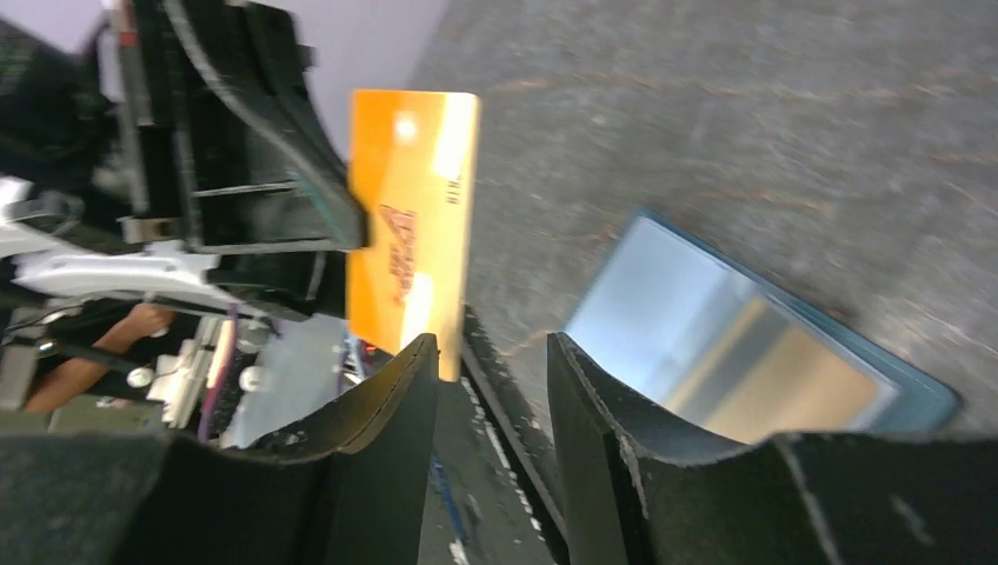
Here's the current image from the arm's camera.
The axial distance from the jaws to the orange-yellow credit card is 4.4 centimetres.
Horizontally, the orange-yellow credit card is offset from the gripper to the left.
